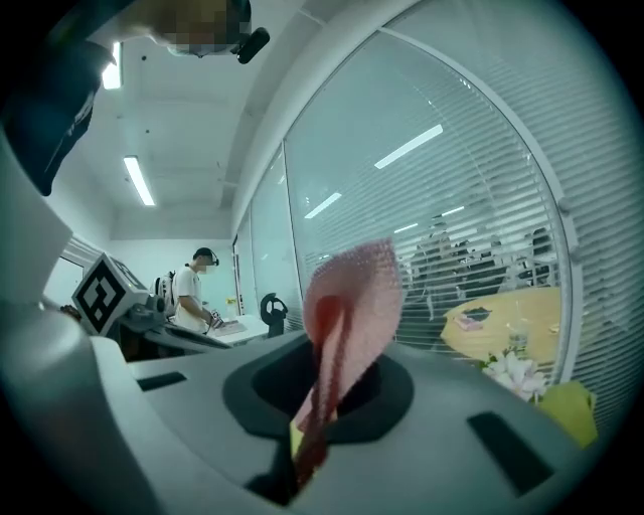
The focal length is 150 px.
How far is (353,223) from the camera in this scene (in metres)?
0.577

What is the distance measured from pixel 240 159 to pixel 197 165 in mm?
771

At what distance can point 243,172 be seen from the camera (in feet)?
7.503

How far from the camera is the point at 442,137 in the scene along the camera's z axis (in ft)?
0.964

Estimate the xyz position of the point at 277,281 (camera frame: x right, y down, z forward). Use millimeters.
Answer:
(-350, 201, 1141)

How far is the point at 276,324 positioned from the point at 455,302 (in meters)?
0.803

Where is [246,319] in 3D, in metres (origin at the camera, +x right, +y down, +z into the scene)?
(-0.900, 0.758, 1.605)

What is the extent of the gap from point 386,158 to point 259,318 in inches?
72.48

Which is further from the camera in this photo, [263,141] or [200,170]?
[200,170]

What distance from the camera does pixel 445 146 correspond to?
0.294 meters

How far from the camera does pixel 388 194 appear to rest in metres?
0.455

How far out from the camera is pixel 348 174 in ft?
1.899

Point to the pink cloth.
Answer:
[346, 301]

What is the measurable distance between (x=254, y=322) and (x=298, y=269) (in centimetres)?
100.8

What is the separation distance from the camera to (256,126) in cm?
168.1

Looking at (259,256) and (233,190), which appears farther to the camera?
(233,190)

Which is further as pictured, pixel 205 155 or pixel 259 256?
pixel 205 155

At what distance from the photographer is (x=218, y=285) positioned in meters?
3.022
